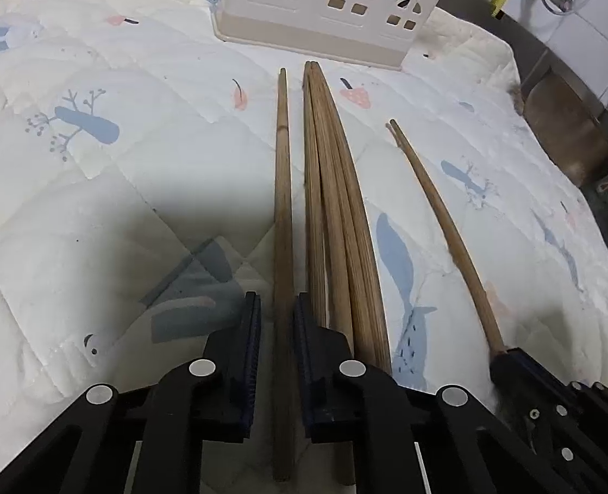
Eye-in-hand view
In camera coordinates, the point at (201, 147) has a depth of 16.1 centimeters.
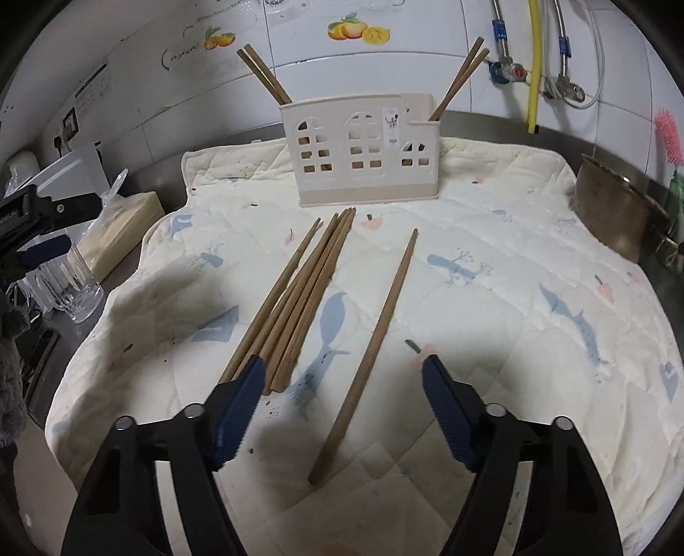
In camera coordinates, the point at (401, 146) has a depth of 27.8 centimeters.
